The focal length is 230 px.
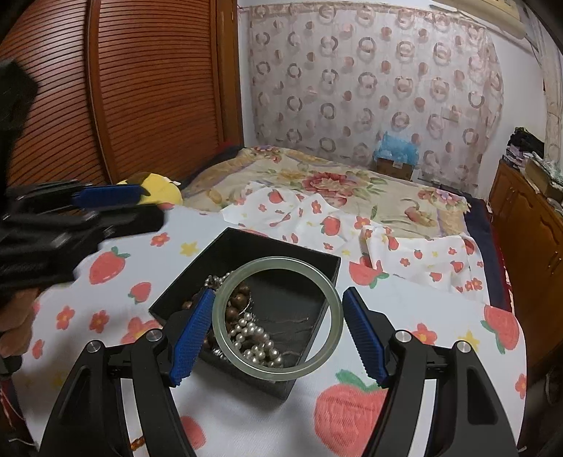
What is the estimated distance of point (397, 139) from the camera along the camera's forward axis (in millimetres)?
1621

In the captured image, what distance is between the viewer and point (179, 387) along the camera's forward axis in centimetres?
15.1

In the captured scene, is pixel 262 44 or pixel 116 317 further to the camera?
pixel 262 44

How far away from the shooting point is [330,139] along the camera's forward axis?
191.6cm

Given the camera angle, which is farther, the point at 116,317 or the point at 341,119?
the point at 341,119

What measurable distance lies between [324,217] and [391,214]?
318 millimetres

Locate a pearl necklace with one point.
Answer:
(257, 341)

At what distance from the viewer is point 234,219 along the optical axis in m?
0.772

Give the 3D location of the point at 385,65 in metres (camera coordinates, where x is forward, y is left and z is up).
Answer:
(1.315, -0.841, 1.322)

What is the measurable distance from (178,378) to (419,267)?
69.5 centimetres

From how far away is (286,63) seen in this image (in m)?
1.645

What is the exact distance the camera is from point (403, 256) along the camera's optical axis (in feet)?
2.062

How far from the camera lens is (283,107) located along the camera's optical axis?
6.311 feet

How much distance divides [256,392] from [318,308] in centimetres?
10.7

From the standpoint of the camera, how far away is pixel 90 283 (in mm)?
246

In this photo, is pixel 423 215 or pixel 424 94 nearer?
pixel 423 215

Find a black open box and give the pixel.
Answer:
(302, 257)

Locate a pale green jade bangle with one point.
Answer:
(222,335)

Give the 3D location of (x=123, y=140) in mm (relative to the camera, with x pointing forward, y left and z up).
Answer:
(695, 636, 361)

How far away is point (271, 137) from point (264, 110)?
0.299 meters
